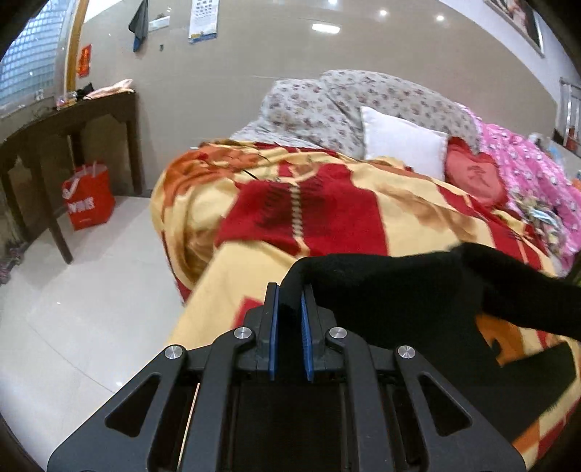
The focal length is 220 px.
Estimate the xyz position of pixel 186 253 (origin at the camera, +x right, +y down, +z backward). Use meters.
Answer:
(-0.195, 0.031, -0.401)

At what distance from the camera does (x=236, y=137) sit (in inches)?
32.95

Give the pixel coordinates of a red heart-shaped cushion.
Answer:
[476,174]

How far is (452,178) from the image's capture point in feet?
2.496

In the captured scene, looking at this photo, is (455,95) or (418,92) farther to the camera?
(455,95)

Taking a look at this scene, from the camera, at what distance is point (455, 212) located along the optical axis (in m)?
0.317

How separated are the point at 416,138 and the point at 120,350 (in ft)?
4.654

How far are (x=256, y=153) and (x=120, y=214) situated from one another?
4.087ft

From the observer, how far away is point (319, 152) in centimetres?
62.8

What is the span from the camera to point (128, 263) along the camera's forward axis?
0.906 metres

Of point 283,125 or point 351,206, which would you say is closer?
point 351,206

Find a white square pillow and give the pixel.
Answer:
(403, 143)

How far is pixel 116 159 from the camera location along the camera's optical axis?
1214mm

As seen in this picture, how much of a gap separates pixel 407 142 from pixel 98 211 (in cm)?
172.5

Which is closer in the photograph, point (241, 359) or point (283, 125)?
point (241, 359)

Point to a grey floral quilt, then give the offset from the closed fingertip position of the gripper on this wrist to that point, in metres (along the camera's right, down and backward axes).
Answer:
(327, 105), offset (0.165, -0.583, -0.678)

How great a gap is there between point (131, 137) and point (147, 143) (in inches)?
5.48

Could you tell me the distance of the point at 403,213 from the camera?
31.2cm

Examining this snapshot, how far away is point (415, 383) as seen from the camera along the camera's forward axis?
0.048 meters

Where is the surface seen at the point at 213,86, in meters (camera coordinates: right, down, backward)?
(-0.436, -0.883, -1.041)
